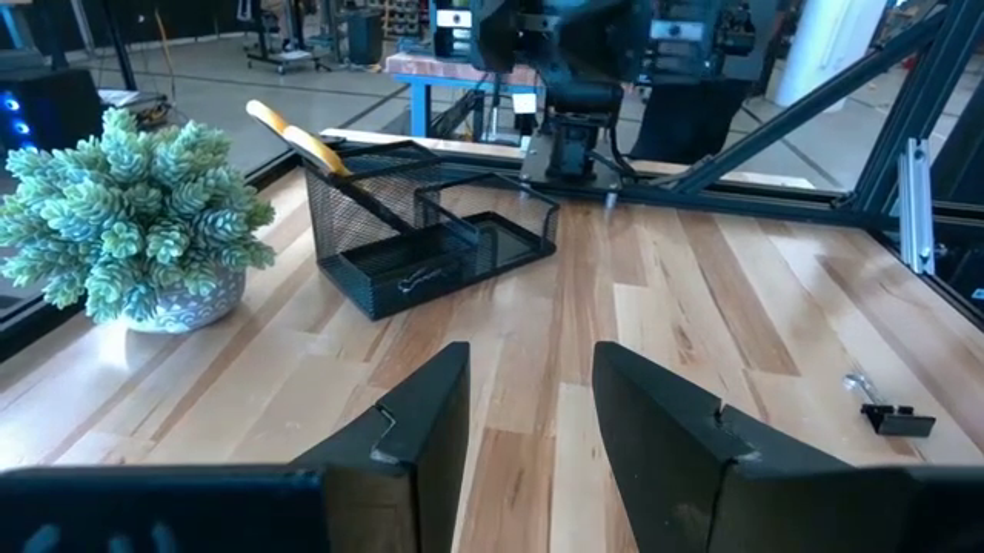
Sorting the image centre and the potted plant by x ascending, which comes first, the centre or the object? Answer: the object
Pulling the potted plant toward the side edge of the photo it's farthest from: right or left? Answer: right
